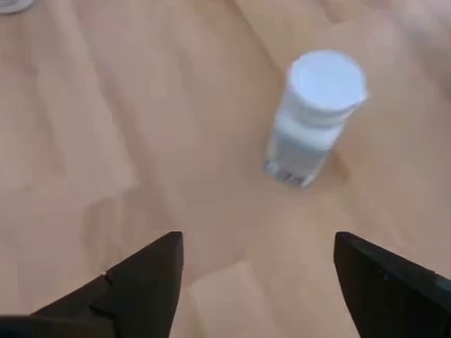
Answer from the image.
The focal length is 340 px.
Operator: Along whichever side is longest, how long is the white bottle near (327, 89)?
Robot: ~9.0 cm
